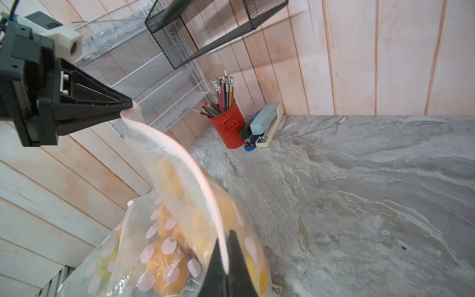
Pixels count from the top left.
<question>how far between the red pencil cup at pixel (230, 122) and the stapler at pixel (264, 125)</question>
<answer>0.099 m or so.</answer>
<question>Next: overall length of the stapler at pixel (264, 125).</question>
<answer>About 0.137 m, I think.</answer>
